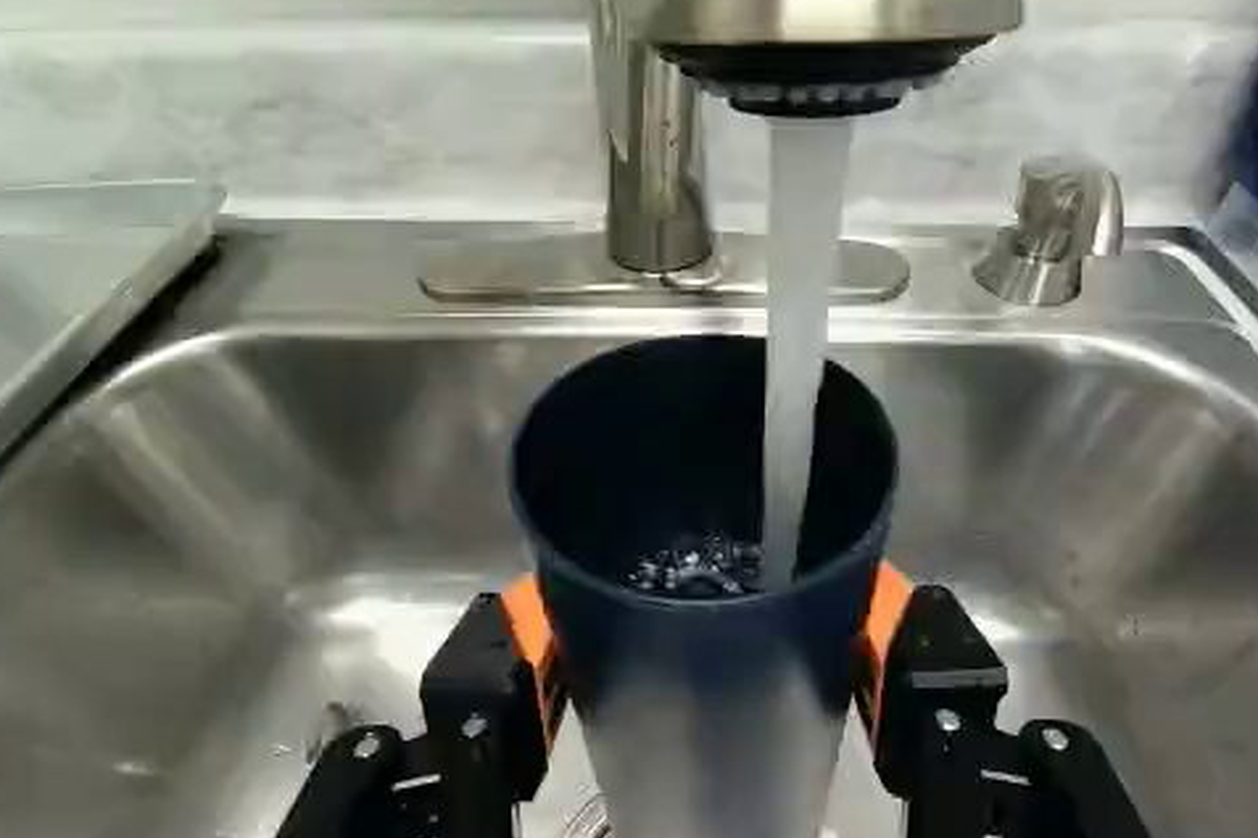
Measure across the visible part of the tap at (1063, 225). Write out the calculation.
Real size ~ 7.1 cm
Opposite edges: (1026, 304), (1094, 161)
Size in the image = sqrt((1094 - 1026)**2 + (304 - 161)**2) = 158 px
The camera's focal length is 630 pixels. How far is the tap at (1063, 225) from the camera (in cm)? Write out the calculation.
Depth = focal length * real size / size in the image = 630 * 7.1 / 158 = 28.3 cm
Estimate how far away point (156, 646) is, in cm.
32.0
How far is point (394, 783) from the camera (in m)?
0.12
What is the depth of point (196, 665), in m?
0.34
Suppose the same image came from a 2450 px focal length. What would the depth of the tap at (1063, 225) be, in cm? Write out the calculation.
Depth = focal length * real size / size in the image = 2450 * 7.1 / 158 = 110.1 cm
